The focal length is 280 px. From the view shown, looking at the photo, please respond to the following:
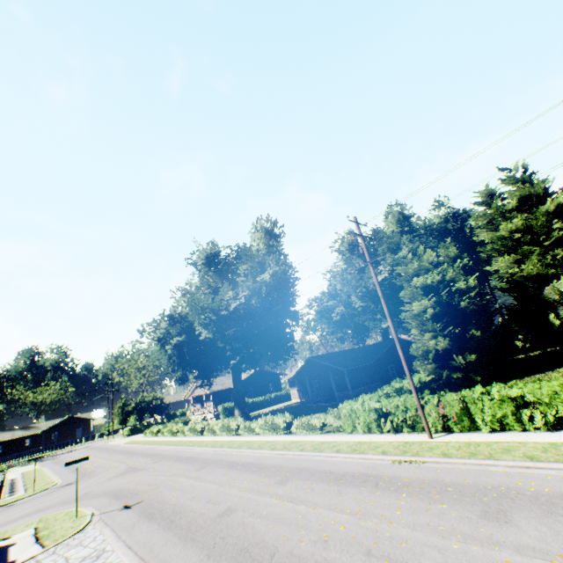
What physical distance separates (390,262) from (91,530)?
40.8 metres

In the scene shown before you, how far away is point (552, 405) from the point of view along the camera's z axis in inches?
441

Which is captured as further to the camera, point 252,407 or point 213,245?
point 252,407

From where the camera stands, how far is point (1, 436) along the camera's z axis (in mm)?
66250

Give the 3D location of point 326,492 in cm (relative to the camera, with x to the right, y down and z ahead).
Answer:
(163, 759, 1014)

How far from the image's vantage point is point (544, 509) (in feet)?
21.6

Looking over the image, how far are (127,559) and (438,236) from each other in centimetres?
6818

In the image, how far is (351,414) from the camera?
16984mm

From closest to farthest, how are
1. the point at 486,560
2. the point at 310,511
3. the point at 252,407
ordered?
1. the point at 486,560
2. the point at 310,511
3. the point at 252,407

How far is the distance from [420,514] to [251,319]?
22986 millimetres

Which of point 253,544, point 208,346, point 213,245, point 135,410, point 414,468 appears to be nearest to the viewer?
point 253,544

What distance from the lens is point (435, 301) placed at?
2480cm

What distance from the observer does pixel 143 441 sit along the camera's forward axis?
38875 mm

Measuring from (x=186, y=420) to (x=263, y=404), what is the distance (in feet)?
44.7

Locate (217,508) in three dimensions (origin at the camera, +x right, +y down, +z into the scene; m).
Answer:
(-2.48, 8.81, 10.95)

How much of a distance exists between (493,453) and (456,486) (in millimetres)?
2563

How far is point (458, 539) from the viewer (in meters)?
6.25

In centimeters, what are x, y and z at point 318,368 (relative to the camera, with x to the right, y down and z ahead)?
(462, 1071, 3478)

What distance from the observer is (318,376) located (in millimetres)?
42688

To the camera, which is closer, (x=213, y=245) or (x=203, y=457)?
(x=203, y=457)

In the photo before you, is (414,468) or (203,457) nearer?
(414,468)

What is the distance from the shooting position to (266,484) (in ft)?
40.3

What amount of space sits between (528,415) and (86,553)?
17584 millimetres
